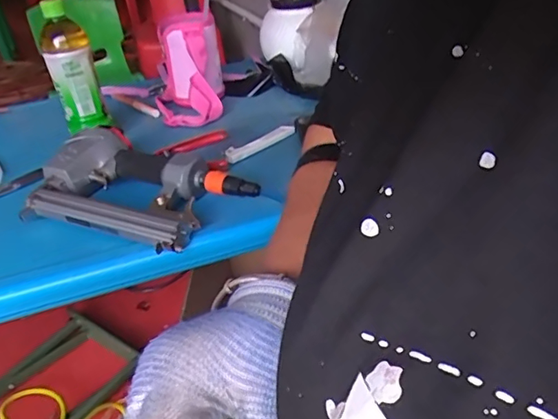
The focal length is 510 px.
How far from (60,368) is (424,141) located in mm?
1073

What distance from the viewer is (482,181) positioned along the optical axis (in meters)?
0.14

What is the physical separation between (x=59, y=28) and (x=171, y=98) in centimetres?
23.9

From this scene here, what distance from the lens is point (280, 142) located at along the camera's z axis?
724 mm

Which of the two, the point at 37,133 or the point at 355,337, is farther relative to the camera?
the point at 37,133

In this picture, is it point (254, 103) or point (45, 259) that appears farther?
point (254, 103)

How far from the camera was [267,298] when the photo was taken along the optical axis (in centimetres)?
24.7

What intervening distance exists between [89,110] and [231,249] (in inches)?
14.14

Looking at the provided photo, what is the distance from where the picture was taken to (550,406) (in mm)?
115

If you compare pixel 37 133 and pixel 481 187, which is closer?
pixel 481 187

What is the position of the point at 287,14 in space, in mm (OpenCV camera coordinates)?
(15, -342, 886)

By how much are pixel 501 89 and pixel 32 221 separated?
0.57 m

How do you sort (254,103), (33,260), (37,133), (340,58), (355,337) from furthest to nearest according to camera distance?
(37,133)
(254,103)
(33,260)
(340,58)
(355,337)

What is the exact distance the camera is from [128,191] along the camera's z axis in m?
0.64

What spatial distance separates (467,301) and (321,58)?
73.5cm

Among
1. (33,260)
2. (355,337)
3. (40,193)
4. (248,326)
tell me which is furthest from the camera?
(40,193)

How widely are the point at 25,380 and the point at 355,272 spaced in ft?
3.42

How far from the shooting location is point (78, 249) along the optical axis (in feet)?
1.77

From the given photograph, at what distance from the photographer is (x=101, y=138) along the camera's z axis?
642 millimetres

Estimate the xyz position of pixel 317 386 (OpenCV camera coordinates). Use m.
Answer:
(0.012, 0.056, 0.160)

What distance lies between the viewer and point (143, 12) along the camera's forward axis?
2.25 metres

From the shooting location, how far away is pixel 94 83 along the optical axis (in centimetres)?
71.7

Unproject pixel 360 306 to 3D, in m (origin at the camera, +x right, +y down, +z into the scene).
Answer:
(0.026, 0.030, 0.159)
